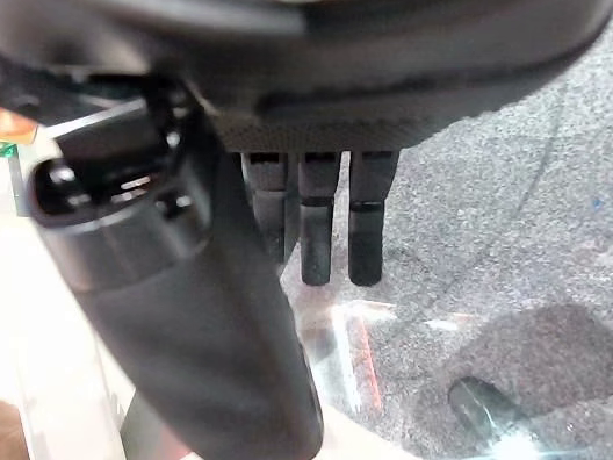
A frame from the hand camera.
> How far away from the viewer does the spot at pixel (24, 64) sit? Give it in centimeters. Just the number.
4.9
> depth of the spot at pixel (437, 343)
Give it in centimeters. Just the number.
54.3
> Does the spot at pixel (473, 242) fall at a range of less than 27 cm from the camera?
Nope
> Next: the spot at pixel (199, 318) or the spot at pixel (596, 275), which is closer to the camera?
spot at pixel (199, 318)
